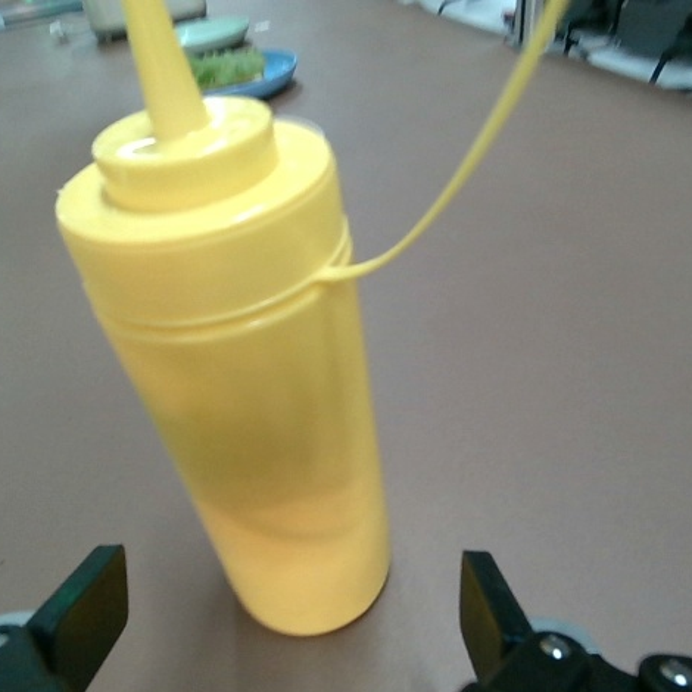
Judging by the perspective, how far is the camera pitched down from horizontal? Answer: 40°
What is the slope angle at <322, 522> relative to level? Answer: 89°
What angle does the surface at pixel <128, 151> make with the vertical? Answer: 88°
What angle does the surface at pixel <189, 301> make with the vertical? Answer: 7°
